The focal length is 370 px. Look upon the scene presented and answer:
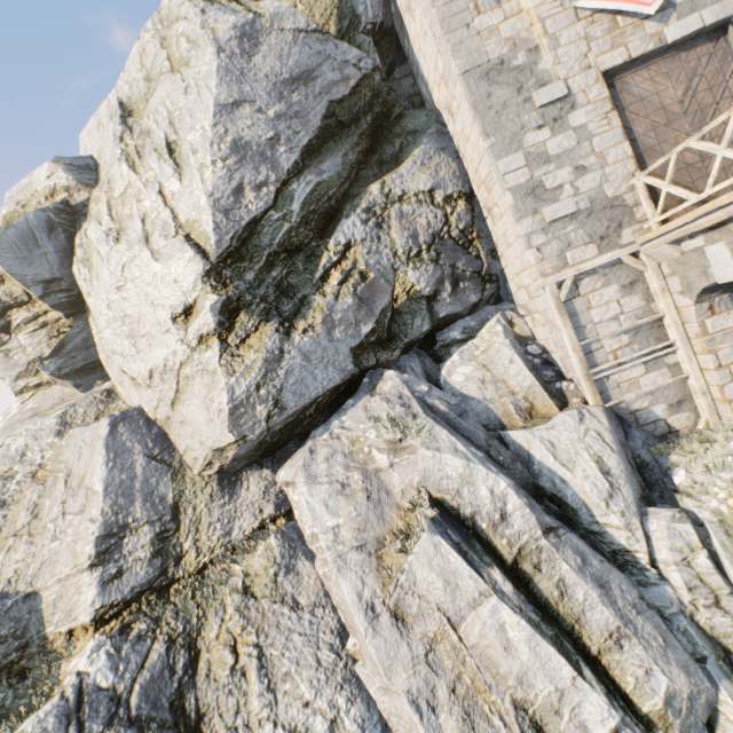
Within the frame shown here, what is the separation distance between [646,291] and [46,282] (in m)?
18.3

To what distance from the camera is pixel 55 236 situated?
508 inches

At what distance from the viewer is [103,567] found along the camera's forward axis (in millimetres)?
7969

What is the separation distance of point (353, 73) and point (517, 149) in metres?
5.14

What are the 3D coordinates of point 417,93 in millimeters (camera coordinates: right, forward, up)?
(1645, 11828, 8816)

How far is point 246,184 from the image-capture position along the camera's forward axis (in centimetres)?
882

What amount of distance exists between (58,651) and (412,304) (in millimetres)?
10878

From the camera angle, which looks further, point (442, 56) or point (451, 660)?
point (442, 56)

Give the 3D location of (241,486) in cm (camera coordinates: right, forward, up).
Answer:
(-321, 938, -306)

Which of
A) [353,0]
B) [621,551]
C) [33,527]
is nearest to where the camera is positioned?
[621,551]

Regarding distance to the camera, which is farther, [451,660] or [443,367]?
[443,367]

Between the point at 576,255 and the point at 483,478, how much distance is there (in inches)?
225

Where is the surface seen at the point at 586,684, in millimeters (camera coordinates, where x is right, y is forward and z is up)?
(3386, 5629, -4881)

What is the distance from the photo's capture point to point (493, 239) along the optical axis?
416 inches

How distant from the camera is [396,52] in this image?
11.9 m

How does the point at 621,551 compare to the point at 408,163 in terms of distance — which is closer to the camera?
the point at 621,551

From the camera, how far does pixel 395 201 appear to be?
1004cm

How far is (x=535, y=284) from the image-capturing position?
8.59 meters

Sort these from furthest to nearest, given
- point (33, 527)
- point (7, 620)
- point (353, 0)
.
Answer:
point (353, 0)
point (33, 527)
point (7, 620)

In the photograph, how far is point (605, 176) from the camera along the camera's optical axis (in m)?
8.60

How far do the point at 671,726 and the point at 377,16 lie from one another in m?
16.9

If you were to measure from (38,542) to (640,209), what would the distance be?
16.7 meters

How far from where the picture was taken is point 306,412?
9203mm
